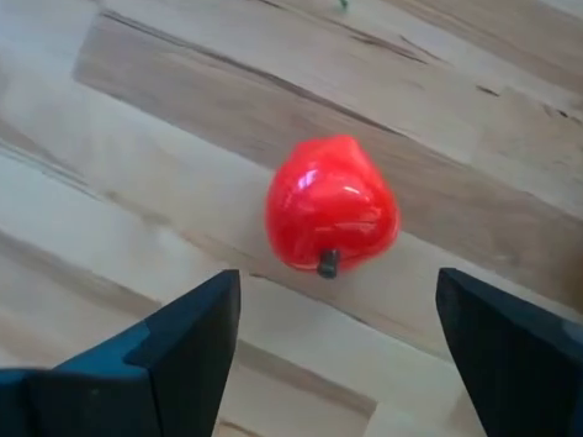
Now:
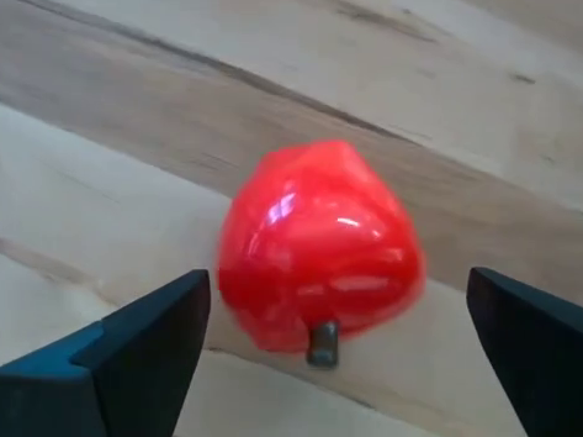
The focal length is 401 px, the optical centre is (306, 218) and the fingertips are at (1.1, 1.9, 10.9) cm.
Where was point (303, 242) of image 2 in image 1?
[320, 200]
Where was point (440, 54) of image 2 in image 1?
[428, 72]
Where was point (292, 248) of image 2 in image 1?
[313, 204]
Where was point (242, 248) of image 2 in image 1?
[281, 203]
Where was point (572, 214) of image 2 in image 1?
[521, 194]
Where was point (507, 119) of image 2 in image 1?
[475, 122]
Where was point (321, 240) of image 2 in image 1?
[331, 199]
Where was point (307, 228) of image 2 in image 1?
[323, 192]
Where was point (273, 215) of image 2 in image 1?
[301, 183]
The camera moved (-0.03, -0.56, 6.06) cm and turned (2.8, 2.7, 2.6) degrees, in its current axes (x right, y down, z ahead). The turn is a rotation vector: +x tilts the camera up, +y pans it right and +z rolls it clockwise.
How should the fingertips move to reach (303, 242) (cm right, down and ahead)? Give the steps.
In image 1: (320, 200)
Lens distortion: small
With the camera's turn undone = (320, 200) rotated by (-2.8, -2.7, -2.6) degrees = (301, 219)
Shift in y = 219 - 242 = -23 px
Pixels from centre = 219 - 218 = 1 px
Depth = (focal length * move down - pixels from centre * move ahead) / shift = (401 * (-0.56) - 1 * 6.06) / (-23) = (-224.56 - 6.06) / (-23) = -230.62 / (-23) = 10.0 cm
Right of the camera = (x - centre x) * depth / focal length = (303 - 306) * 10.0 / 401 = -0.1 cm
Down from the camera = (y - centre y) * depth / focal length = (242 - 218) * 10.0 / 401 = 0.6 cm
From the fingertips = (right, down, depth) - fingertips = (-0.1, 0.6, 10.0) - (1.1, 1.9, 10.9) = (-1.2, -1.3, -0.9) cm
Between the fingers? maybe
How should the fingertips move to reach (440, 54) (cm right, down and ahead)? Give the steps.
In image 1: (428, 72)
Lens distortion: small
With the camera's turn undone = (428, 72) rotated by (-2.8, -2.7, -2.6) degrees = (400, 91)
Shift in x = 400 - 440 = -40 px
Pixels from centre = 400 - 306 = 94 px
Depth = (focal length * move right - pixels from centre * move ahead) / shift = (401 * (-0.03) - 94 * 6.06) / (-40) = (-12.03 - 569.64) / (-40) = -581.67 / (-40) = 14.5 cm
Right of the camera = (x - centre x) * depth / focal length = (440 - 306) * 14.5 / 401 = 4.8 cm
Down from the camera = (y - centre y) * depth / focal length = (54 - 218) * 14.5 / 401 = -5.9 cm
From the fingertips = (right, down, depth) - fingertips = (4.8, -5.9, 14.5) - (1.1, 1.9, 10.9) = (3.7, -7.8, 3.6) cm
Between the fingers? no
